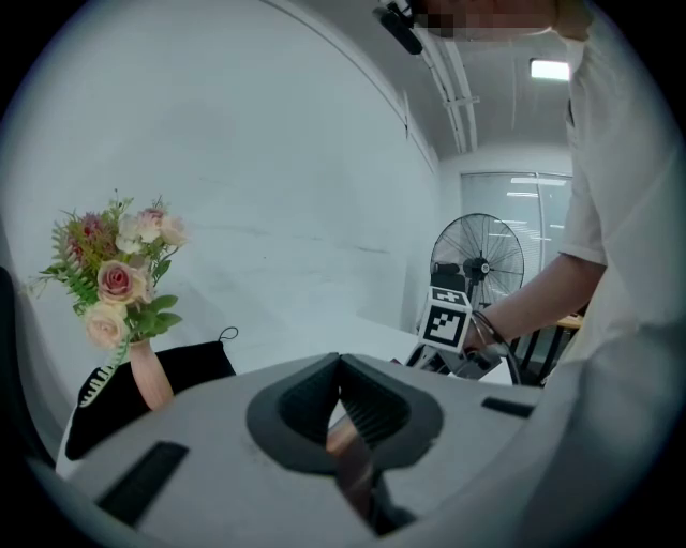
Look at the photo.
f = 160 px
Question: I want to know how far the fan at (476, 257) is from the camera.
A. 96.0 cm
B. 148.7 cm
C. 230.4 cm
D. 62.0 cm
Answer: A

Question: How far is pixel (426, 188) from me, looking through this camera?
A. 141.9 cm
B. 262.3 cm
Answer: A

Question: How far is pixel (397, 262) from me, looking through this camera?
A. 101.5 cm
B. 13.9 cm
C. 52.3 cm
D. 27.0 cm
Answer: A

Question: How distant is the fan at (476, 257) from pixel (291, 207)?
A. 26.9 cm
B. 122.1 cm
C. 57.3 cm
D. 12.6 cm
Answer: B

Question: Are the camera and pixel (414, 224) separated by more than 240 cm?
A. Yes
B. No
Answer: B

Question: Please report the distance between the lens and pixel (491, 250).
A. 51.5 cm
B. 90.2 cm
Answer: B

